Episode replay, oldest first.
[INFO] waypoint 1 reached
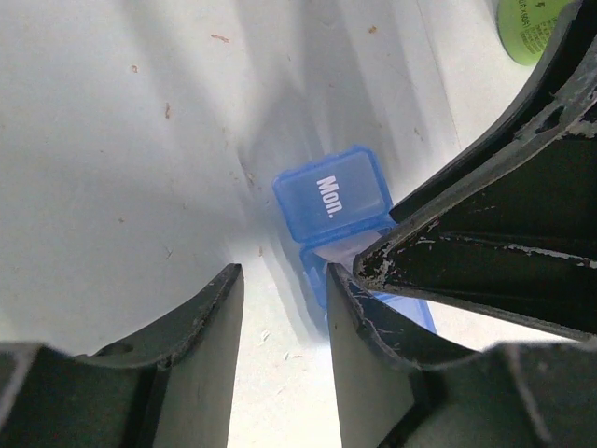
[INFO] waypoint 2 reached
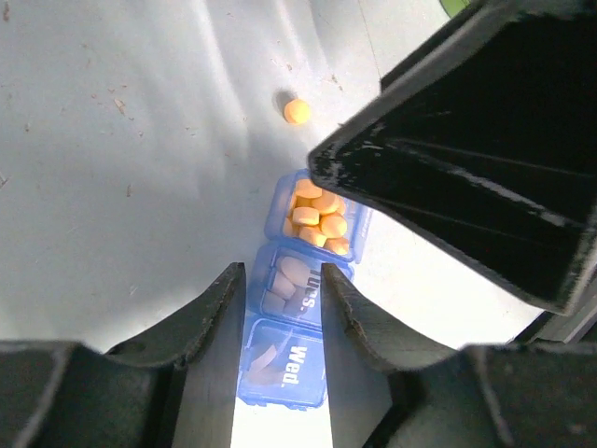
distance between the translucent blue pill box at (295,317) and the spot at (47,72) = 0.114 metres.
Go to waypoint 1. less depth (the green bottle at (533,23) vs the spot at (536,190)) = The spot at (536,190).
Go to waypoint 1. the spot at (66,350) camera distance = 0.122 metres.
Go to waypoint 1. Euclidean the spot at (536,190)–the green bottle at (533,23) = 0.166 metres.
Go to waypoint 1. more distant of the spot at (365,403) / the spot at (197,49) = The spot at (197,49).
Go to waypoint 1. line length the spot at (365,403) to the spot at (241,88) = 0.124 metres.
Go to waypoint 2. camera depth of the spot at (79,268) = 0.125 metres.
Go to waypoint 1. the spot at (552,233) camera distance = 0.125 metres.
